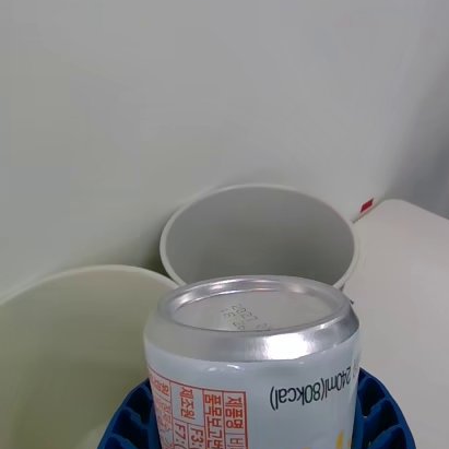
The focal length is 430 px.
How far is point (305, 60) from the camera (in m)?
0.52
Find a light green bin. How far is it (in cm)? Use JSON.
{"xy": [66, 326], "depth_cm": 42.7}
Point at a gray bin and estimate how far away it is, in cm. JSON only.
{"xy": [260, 233], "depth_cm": 55.4}
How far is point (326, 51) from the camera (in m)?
0.54
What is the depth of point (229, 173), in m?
0.53
